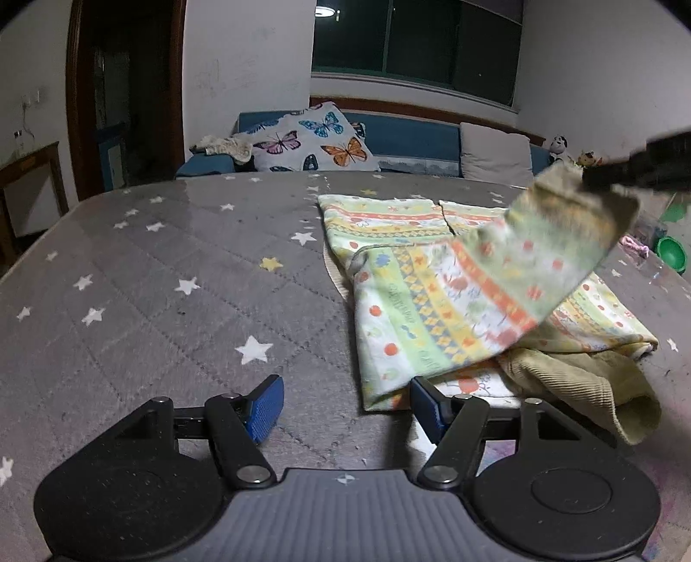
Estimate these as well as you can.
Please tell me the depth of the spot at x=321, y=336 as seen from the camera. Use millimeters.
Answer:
211 mm
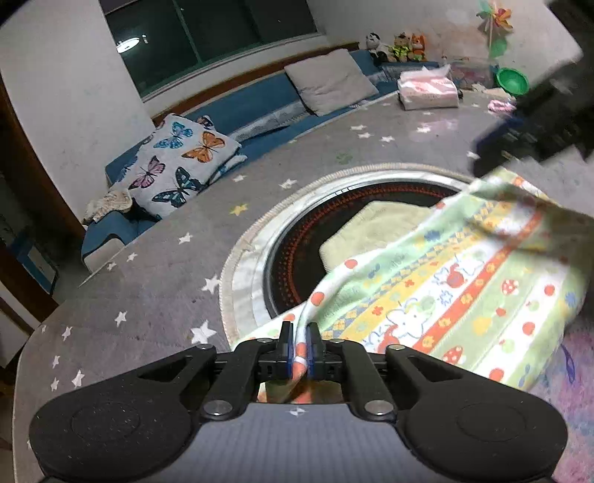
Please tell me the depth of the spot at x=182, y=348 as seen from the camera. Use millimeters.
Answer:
221 mm
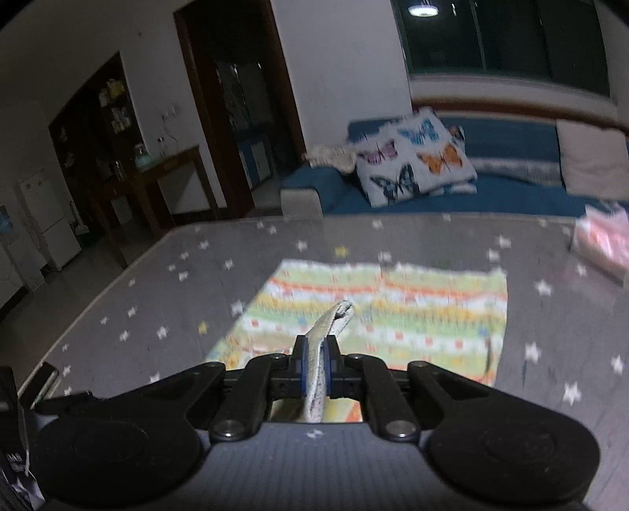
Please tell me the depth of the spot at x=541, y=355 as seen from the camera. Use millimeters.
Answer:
234 mm
